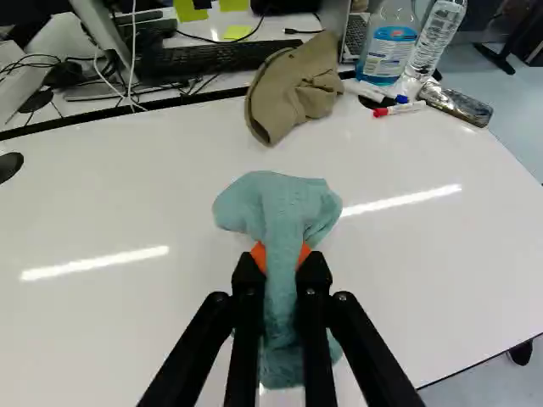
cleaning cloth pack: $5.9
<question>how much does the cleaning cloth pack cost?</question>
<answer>$5.9</answer>
<question>How far into the scene is the cap near [296, 93], counting from the camera?</question>
<answer>428 millimetres</answer>
<question>From this vantage point, how far off is the spot at [153, 232]?</question>
<answer>320 millimetres</answer>
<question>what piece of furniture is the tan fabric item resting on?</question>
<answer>the white table</answer>
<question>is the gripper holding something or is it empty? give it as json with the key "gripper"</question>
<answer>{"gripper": "holding something"}</answer>
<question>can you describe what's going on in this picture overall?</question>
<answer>a black gripper is holding a teal cloth over a shiny white table. a tan hat-like item, some markers and plastic bottles sit toward the far side of the table. behind it there's another desk with a keyboard, cables and yellow sticky notes.</answer>
<question>How far is the bunched green towel near [277, 208] from where the picture was taken?</question>
<answer>136 millimetres</answer>
<question>Guess how far the spot at [164, 382] is from the lens.</question>
<answer>81 millimetres</answer>
